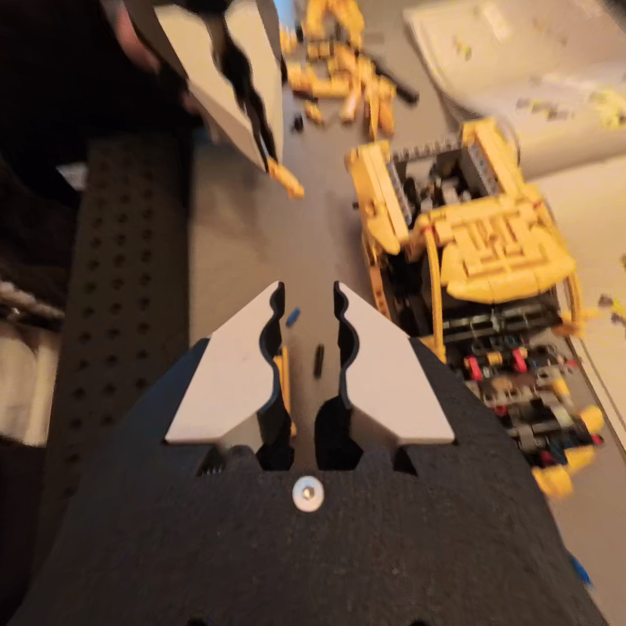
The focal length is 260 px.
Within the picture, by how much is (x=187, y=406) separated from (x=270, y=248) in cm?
18.6

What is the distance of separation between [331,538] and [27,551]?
257 millimetres

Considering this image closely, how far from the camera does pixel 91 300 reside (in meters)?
0.21

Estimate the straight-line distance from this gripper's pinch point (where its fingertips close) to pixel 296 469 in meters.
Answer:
0.13

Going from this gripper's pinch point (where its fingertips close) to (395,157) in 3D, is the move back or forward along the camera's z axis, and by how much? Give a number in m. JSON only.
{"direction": "forward", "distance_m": 0.051}

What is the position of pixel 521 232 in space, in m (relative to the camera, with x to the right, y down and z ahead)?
(0.118, -0.045, 0.148)

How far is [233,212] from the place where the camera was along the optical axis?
0.25m

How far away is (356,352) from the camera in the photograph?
0.09 m

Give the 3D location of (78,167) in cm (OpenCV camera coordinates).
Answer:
(-29.4, -18.2, 32.9)

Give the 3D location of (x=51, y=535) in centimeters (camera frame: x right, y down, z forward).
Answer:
(-16.8, 14.3, 16.9)

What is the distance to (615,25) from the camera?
10.57 inches

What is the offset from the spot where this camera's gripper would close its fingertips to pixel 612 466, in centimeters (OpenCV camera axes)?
(19.4, 11.4, 1.7)

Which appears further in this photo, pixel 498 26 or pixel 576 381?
pixel 498 26

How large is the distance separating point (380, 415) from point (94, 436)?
0.704ft

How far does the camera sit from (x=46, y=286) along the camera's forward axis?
218mm

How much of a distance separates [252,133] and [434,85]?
0.23 m

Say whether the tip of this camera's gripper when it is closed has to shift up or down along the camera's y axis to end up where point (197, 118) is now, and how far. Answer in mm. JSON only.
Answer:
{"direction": "up", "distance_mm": 200}

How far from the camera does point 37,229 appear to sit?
0.780 ft

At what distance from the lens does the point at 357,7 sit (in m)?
0.32

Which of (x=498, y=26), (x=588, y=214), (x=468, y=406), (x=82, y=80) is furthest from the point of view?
(x=498, y=26)

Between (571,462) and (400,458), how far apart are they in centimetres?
17.2

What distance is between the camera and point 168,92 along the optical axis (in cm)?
28.0

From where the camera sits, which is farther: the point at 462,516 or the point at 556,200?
the point at 556,200

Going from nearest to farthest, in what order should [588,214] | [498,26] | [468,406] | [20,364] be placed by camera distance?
1. [468,406]
2. [588,214]
3. [20,364]
4. [498,26]

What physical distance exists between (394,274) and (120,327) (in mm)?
219

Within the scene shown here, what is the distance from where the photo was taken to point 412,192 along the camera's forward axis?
0.693 ft

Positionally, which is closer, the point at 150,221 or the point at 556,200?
the point at 556,200
